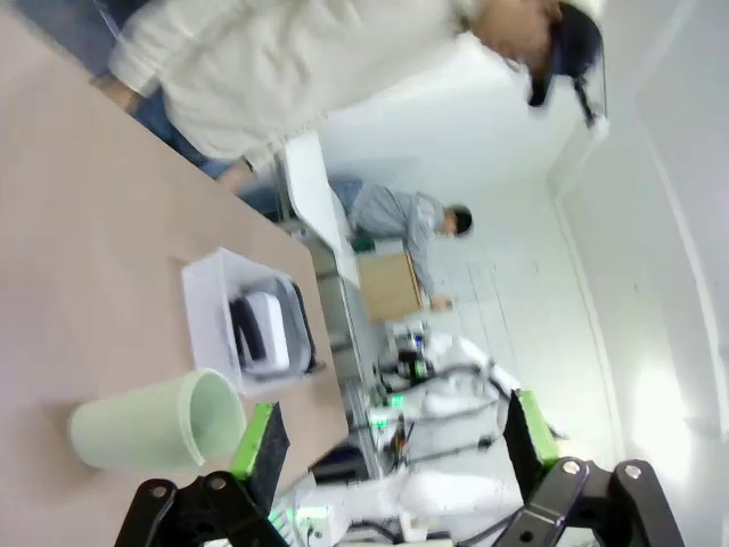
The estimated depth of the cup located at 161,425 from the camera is 27 centimeters.
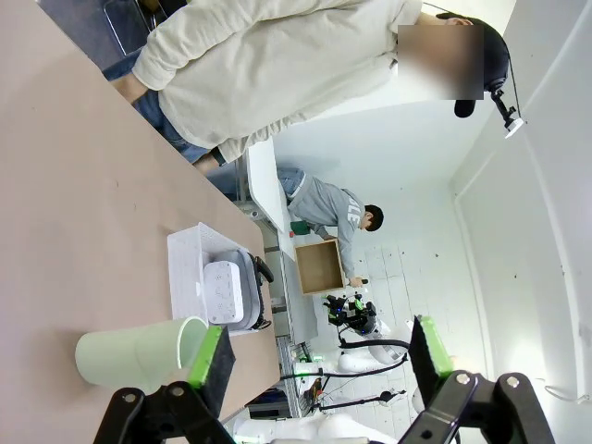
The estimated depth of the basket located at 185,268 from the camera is 57 centimeters.
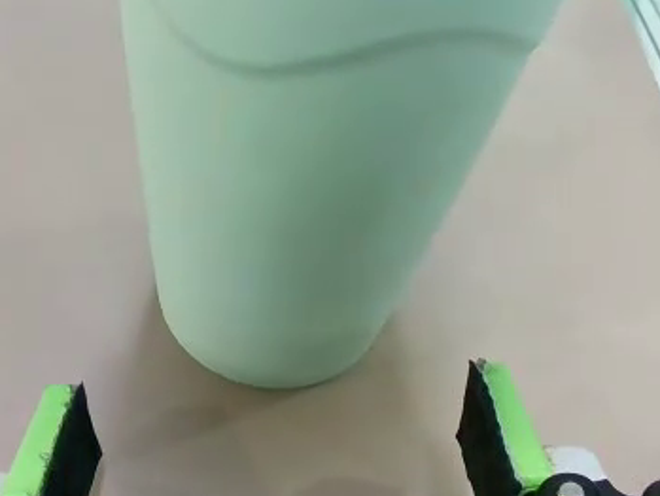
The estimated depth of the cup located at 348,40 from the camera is 9 centimeters.
